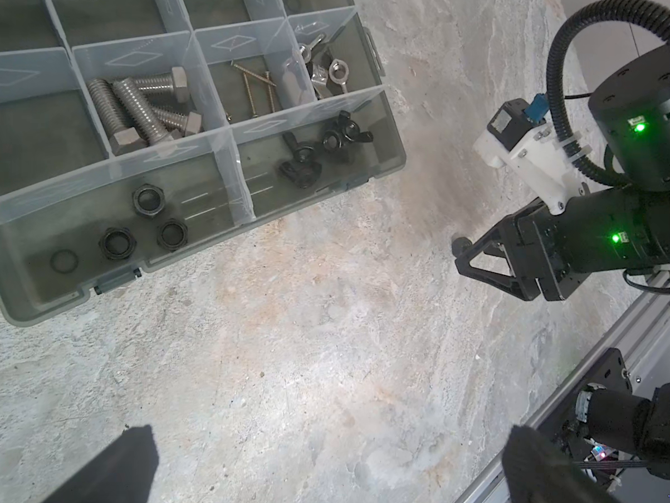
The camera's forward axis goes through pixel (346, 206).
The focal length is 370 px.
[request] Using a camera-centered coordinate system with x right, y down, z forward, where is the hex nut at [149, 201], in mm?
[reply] -134, -21, 278
